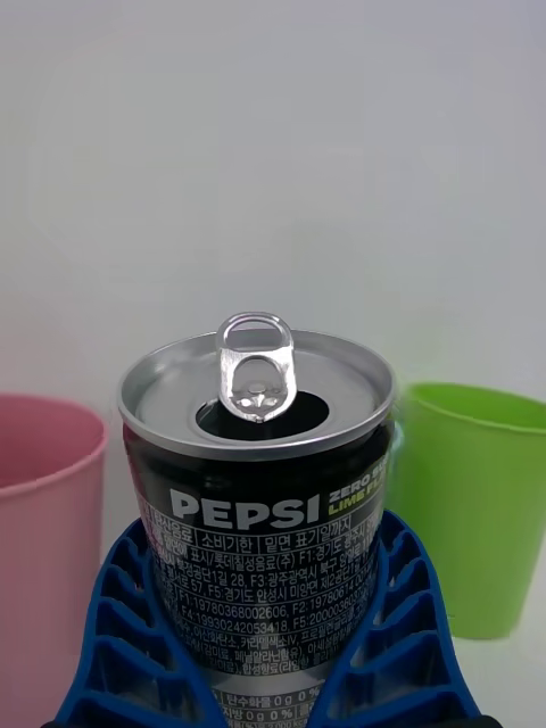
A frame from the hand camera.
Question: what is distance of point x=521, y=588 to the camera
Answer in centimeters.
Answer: approximately 44.0 centimeters

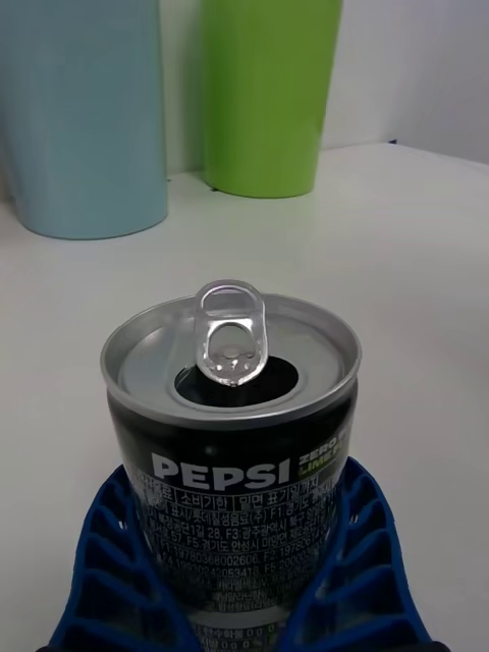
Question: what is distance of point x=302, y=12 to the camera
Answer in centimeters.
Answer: approximately 38.8 centimeters

